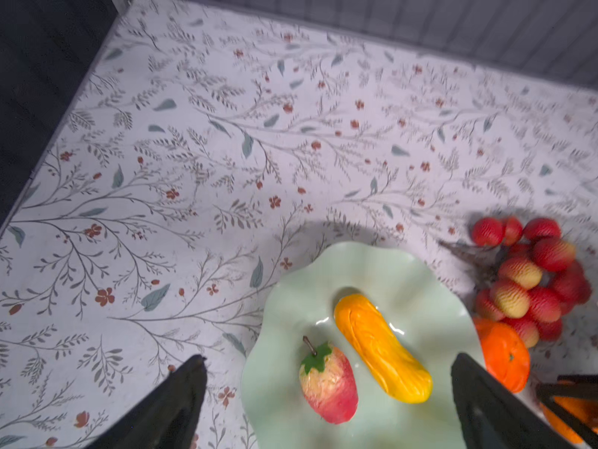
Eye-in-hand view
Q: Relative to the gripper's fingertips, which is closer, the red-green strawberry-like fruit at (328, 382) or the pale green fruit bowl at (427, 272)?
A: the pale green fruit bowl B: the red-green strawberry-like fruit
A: B: the red-green strawberry-like fruit
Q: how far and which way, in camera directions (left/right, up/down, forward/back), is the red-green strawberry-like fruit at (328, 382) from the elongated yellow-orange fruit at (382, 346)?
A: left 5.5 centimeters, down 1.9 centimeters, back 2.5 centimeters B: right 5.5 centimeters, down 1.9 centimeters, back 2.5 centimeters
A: A: left 5.5 centimeters, down 1.9 centimeters, back 2.5 centimeters
